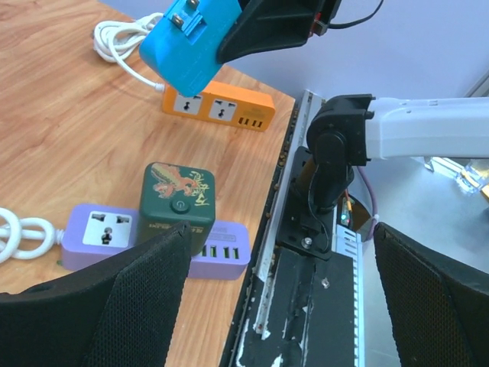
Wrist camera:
> A scanner reads this picture one horizontal line at a time, beginning with the bottom line. Which of the blue plug or the green adapter does it reach first?
the green adapter
> If the screen darkens row by row starting at the bottom, which of the blue plug or the green adapter goes dark first?
the green adapter
